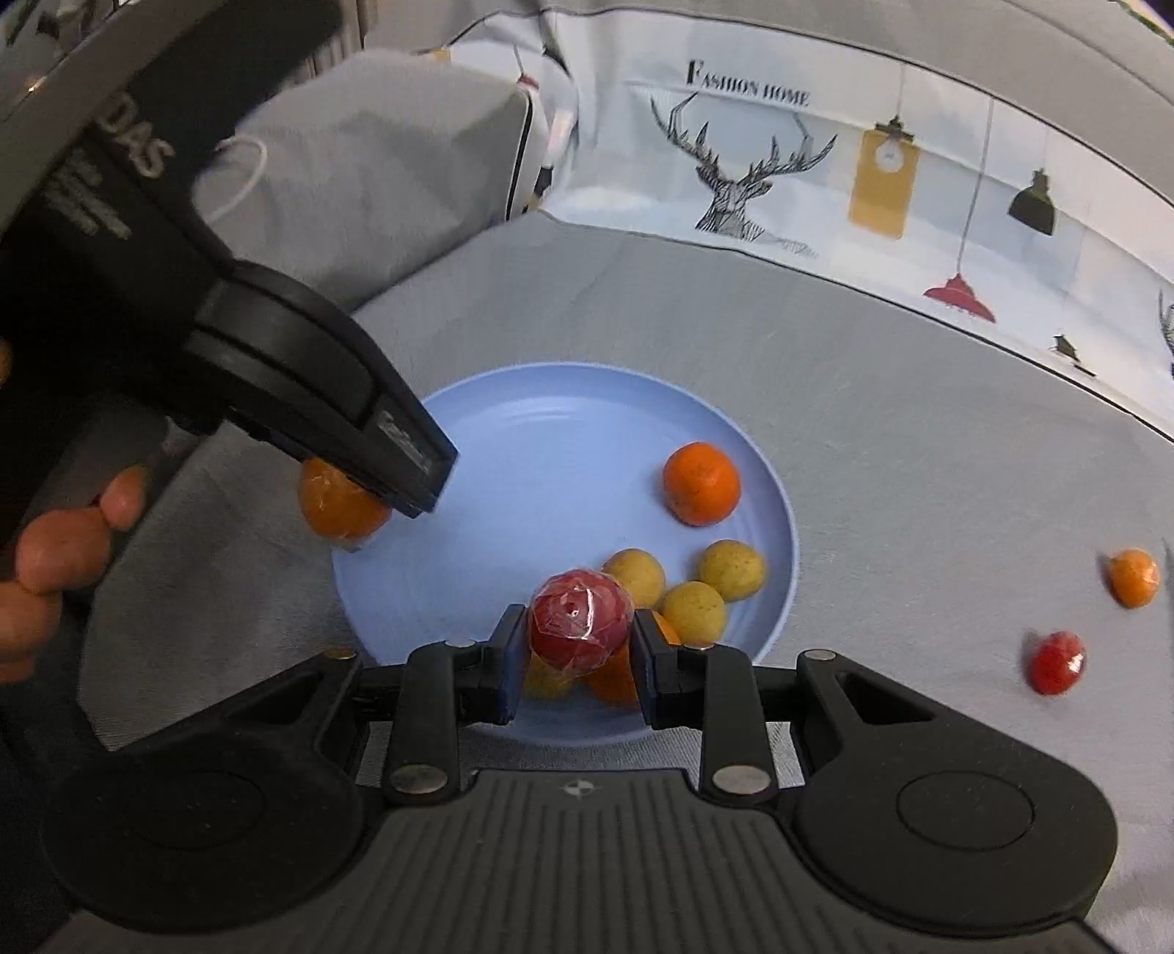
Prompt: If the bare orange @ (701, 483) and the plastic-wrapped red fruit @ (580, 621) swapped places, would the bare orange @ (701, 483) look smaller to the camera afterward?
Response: no

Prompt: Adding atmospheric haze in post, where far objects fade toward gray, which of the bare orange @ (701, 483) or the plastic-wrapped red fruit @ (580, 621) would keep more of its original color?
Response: the plastic-wrapped red fruit

